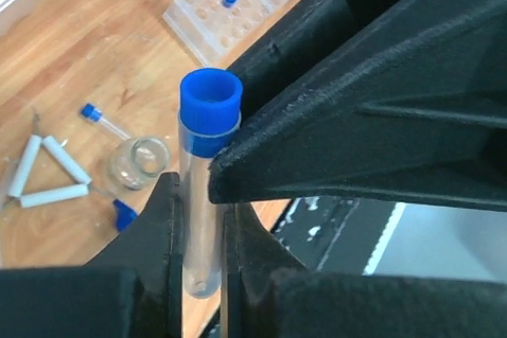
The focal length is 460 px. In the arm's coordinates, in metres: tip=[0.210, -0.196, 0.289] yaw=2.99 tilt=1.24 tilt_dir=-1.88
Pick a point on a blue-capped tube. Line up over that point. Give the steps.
Blue-capped tube: pixel (210, 85)
Going straight down, the gripper lands at: (205, 189)
Error right in the picture ≈ -0.024 m
Error up in the picture ≈ 0.011 m
Picture right, in the arm's axes = (cos(yaw), sin(yaw)) = (cos(2.99), sin(2.99)) = (-0.989, 0.151)
Picture up, in the arm's axes = (-sin(yaw), cos(yaw)) = (-0.151, -0.989)
Move = error right · picture right + error up · picture up = -0.024 · (-0.989, 0.151) + 0.011 · (-0.151, -0.989) = (0.022, -0.015) m
Goal = tip + move = (0.210, -0.196) + (0.022, -0.015) = (0.232, -0.211) m
Distance to move = √(0.022² + (-0.015)²) = 0.027 m
Lined up before moving (within 0.02 m)? 0.027 ≥ 0.02, so no
